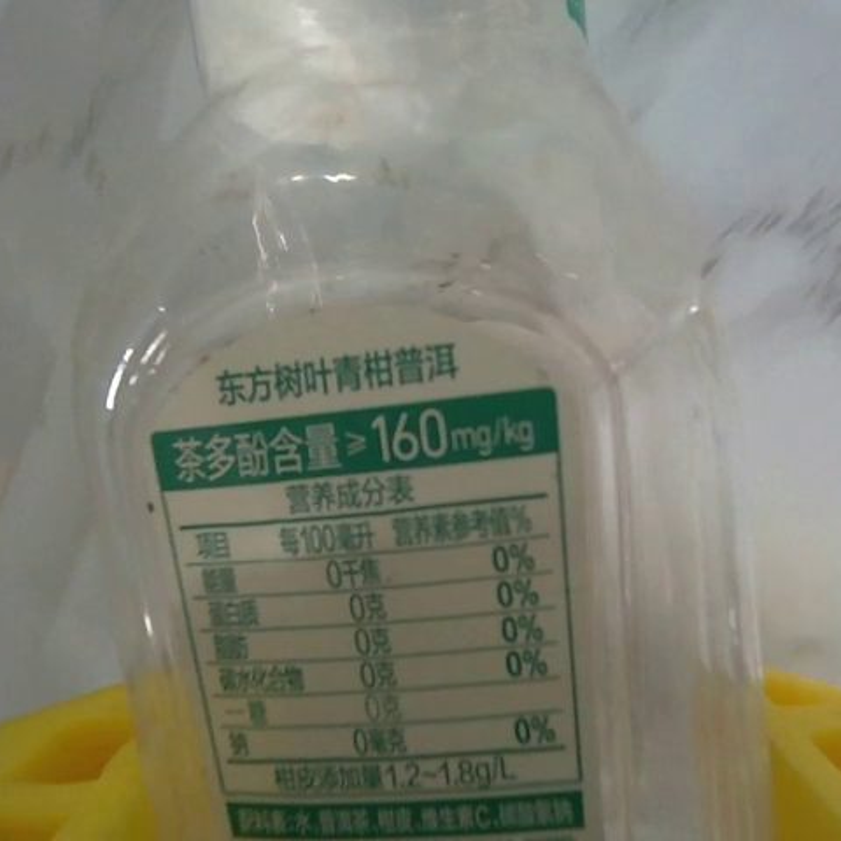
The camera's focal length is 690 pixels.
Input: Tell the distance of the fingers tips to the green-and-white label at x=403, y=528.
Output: roughly 0.044 m
